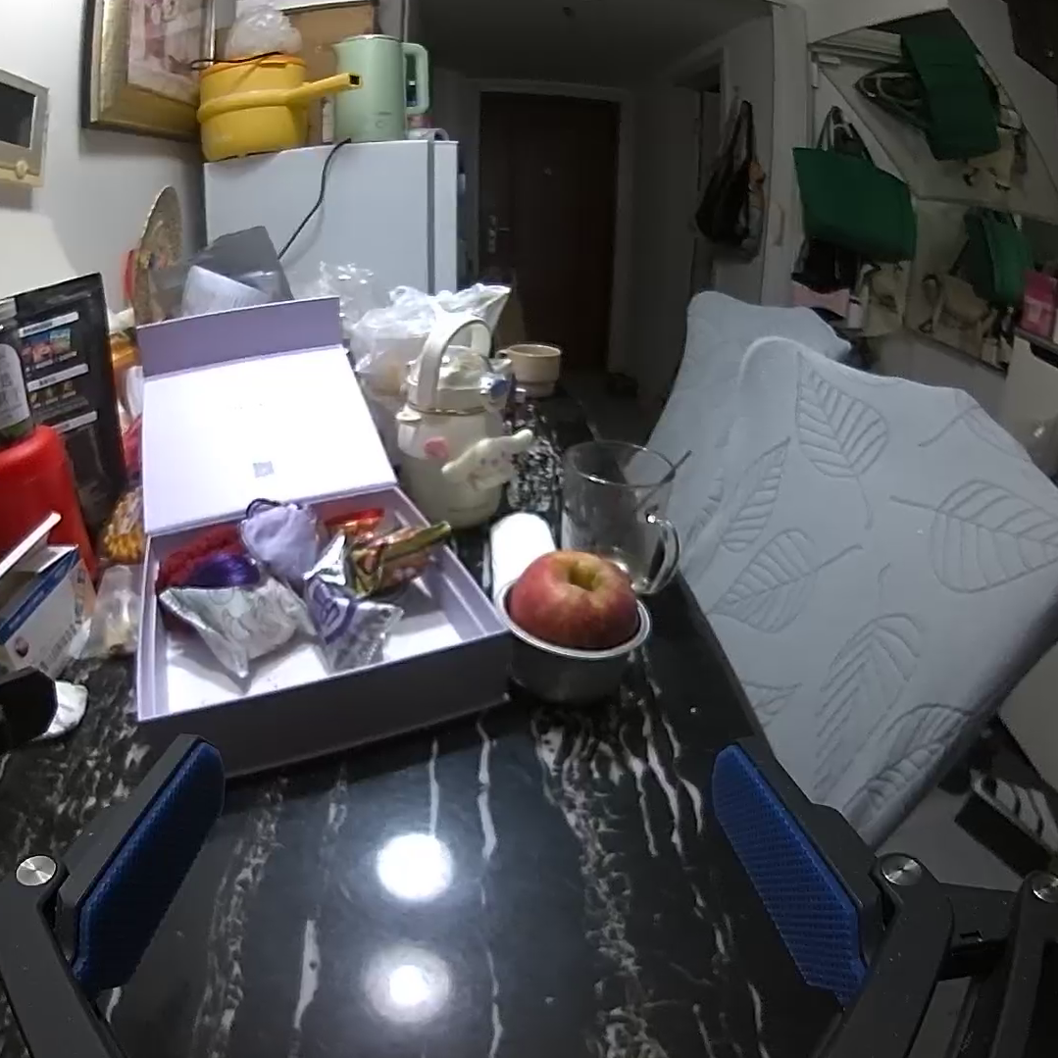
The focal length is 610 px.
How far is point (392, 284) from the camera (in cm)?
109.6
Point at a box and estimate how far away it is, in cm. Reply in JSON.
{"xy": [255, 408], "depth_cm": 54.9}
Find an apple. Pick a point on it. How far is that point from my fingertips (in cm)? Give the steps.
Where the fingertips would meet: at (473, 729), depth ≈ 12.9 cm
Apple: at (571, 598), depth ≈ 34.2 cm
Ahead = object depth − fingertip depth = 34.2 − 12.9 = 21.3 cm
Right of the fingertips ≈ 5.7 cm
Down from the fingertips ≈ -1.6 cm
Total distance = √(ahead² + right² + down²) = √(21.3² + 5.7² + (-1.6)²) = 22.1 cm
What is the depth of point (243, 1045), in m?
0.187
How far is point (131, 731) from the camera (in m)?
0.344
